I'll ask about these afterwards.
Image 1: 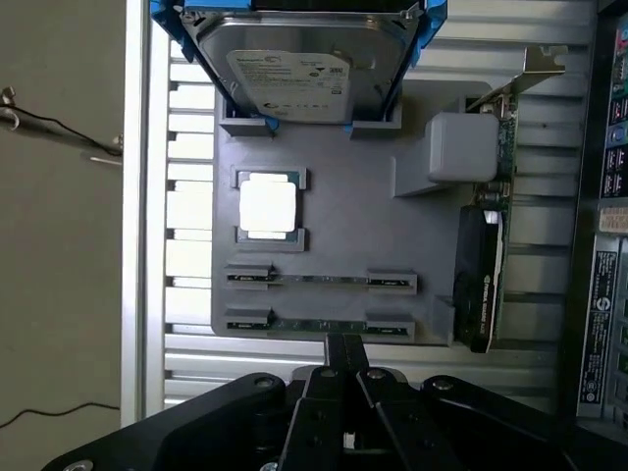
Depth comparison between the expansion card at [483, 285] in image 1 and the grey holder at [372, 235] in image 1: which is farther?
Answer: The grey holder
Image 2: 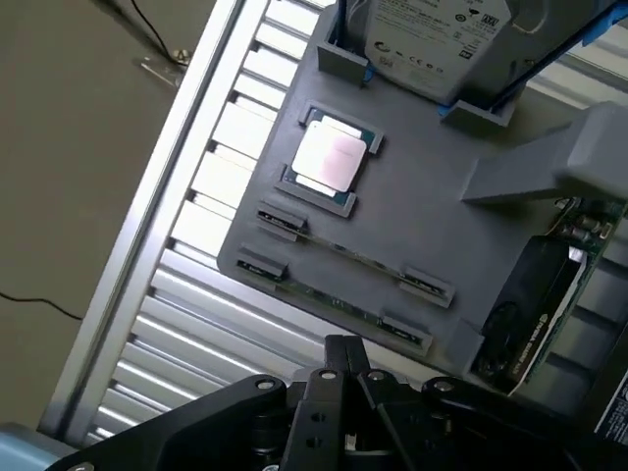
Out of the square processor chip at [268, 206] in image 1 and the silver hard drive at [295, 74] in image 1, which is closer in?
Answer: The silver hard drive
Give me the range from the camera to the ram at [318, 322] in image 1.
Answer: 30.7 cm
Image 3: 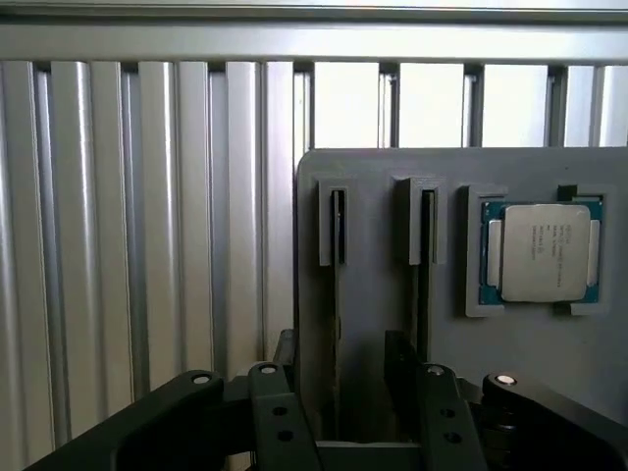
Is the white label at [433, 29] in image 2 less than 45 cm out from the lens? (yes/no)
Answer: Yes
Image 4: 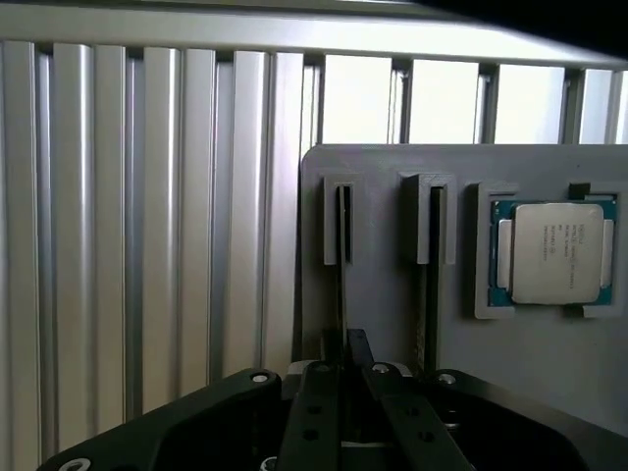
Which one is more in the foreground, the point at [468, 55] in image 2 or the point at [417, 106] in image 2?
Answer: The point at [468, 55] in image 2
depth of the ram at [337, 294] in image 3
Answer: 15.5 cm
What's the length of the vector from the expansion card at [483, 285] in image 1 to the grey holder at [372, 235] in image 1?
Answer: 9.7 cm
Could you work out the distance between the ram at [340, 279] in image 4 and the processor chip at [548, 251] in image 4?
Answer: 8.8 cm
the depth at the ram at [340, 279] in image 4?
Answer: 15.8 cm
